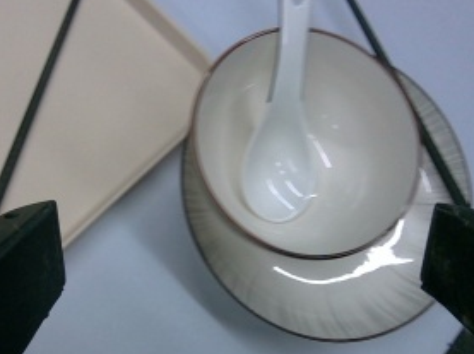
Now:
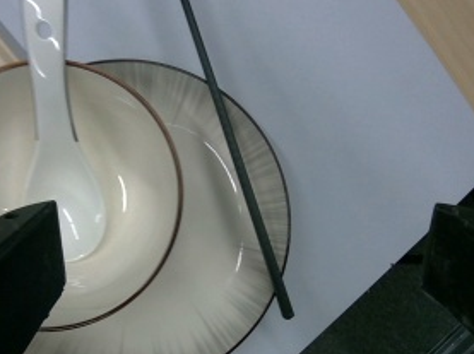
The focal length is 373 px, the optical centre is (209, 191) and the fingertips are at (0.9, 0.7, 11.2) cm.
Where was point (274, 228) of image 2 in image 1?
[456, 177]
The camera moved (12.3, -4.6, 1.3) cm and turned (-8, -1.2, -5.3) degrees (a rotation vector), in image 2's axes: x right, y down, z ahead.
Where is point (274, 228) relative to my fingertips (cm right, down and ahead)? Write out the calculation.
Same point in image 1: (456, 177)
Lens distortion: small
With the camera's turn undone = (456, 177) rotated by (8, 1.2, 5.3) degrees = (473, 148)
Parallax in x = 473 − 274 = 199 px
Pixels from centre = 473 − 209 = 264 px
Depth = (focal length × move right − pixels from centre × move ahead) / parallax = (373 × 12.3 − 264 × 1.3) / 199 = (4587.9 − 343.2) / 199 = 4244.7 / 199 = 21.3 cm
Right of the camera = (x − centre x) × depth / focal length = (274 − 209) × 21.3 / 373 = 3.7 cm
Down from the camera = (y − centre y) × depth / focal length = (228 − 191) × 21.3 / 373 = 2.1 cm
Offset = (right, down, depth) − fingertips = (3.7, 2.1, 21.3) − (0.9, 0.7, 11.2) = (2.8, 1.4, 10.1) cm
Between the fingers? no
